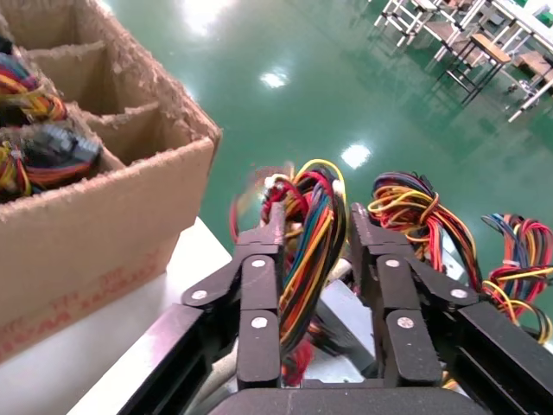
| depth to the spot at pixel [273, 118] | 231.1 centimetres |
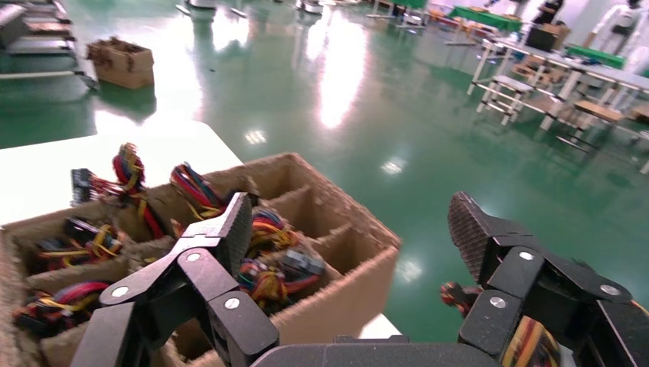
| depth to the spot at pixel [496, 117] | 392.0 centimetres |
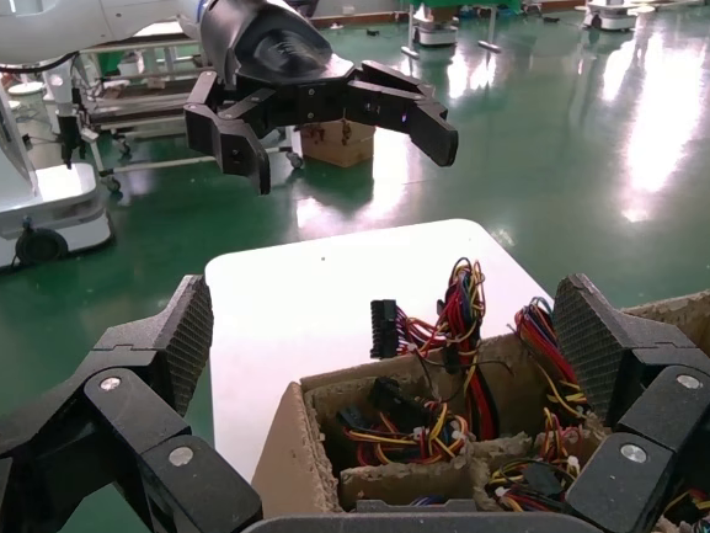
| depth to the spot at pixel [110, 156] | 315.5 centimetres |
